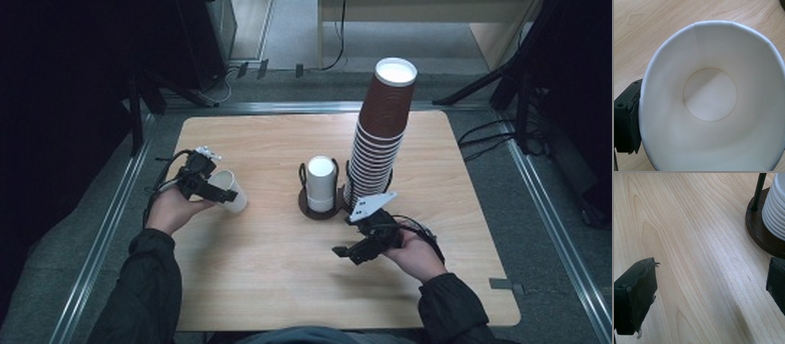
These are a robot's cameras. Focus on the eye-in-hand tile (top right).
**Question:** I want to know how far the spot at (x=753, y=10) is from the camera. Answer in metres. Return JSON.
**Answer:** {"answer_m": 0.202}

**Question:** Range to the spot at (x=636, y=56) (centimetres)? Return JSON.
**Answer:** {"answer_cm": 17.3}

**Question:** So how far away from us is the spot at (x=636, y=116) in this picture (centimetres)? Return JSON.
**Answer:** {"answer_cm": 7.3}

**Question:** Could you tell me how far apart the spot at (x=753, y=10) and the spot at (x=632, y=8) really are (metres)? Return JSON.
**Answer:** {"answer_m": 0.152}

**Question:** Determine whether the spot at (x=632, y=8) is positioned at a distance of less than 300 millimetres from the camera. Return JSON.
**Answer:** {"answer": true}

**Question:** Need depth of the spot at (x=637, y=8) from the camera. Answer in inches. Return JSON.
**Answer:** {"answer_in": 7.3}

